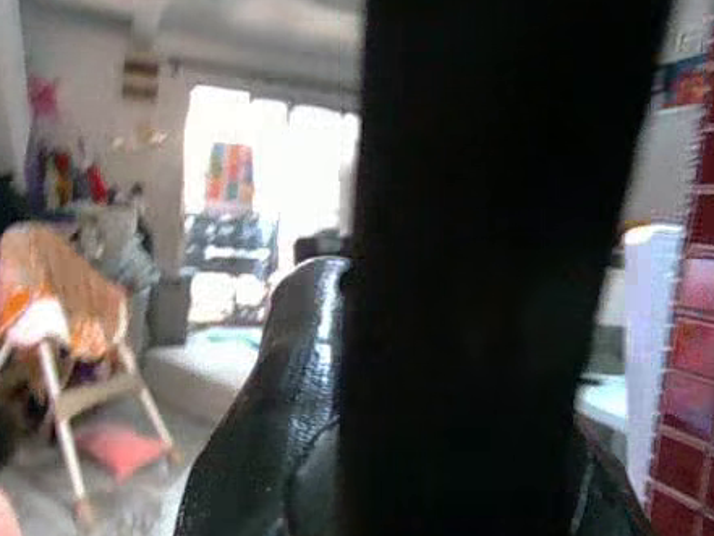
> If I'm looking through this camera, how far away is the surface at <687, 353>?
~56.2 centimetres.
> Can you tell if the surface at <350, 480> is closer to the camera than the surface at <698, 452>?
Yes.
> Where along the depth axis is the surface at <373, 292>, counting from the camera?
~5.7 centimetres.
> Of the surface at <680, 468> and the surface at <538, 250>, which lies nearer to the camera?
The surface at <538, 250>.
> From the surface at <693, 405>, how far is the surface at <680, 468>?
~5.5 centimetres.
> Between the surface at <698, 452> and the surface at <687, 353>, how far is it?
~8.1 centimetres.
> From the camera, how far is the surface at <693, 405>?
~55.0 centimetres.
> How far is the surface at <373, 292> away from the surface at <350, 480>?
~1.8 centimetres.
